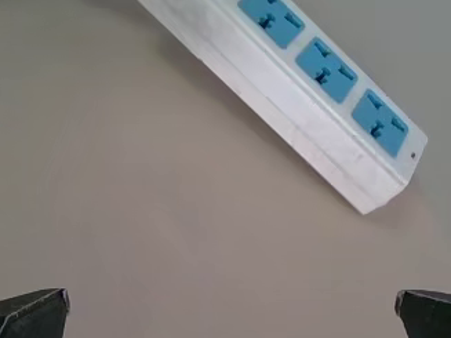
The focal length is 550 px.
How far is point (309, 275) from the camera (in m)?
0.289
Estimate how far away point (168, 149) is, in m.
0.295
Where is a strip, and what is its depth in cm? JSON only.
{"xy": [288, 64], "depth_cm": 28.8}
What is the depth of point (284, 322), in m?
0.268
